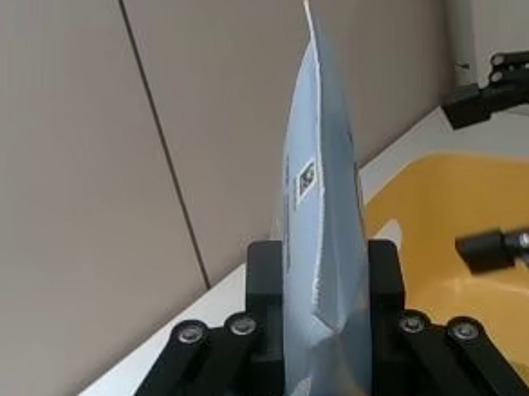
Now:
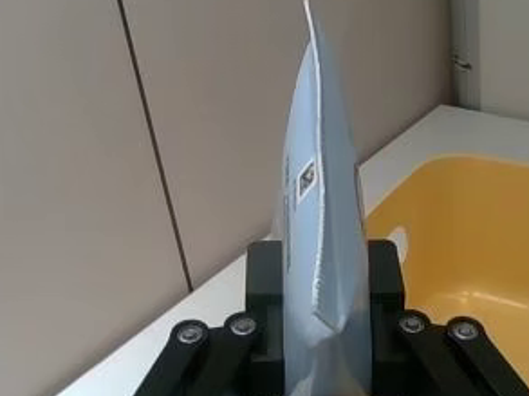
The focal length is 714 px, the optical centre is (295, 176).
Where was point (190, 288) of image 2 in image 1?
[206, 285]
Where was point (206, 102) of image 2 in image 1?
[212, 113]
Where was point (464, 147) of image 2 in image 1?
[463, 143]
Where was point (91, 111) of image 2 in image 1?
[106, 127]
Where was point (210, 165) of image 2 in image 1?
[219, 171]
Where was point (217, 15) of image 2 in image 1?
[218, 33]
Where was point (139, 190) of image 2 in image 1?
[154, 196]
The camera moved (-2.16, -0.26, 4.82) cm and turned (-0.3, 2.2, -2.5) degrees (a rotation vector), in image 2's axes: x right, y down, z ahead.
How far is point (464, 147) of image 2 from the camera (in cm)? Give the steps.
Match in image 1: (463, 143)
Lens distortion: small
Corrected for the turn = (463, 143) rotated by (0.3, -2.2, 2.5) degrees = (436, 146)
Parallax in x = 436 - 464 = -28 px
Pixels from centre = 436 - 295 = 141 px
Depth = (focal length · move right - pixels from centre · move ahead) / parallax = (714 · (-2.16) - 141 · 4.82) / (-28) = (-1542.24 - 679.62) / (-28) = -2221.86 / (-28) = 79.4 cm
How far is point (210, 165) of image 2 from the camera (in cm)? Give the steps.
Match in image 1: (219, 171)
Lens distortion: small
Corrected for the turn = (219, 171) rotated by (0.3, -2.2, 2.5) degrees = (192, 163)
Parallax in x = 192 - 210 = -18 px
Pixels from centre = 192 - 295 = -103 px
Depth = (focal length · move right - pixels from centre · move ahead) / parallax = (714 · (-2.16) - (-103) · 4.82) / (-18) = (-1542.24 - (-496.46)) / (-18) = -1045.78 / (-18) = 58.1 cm
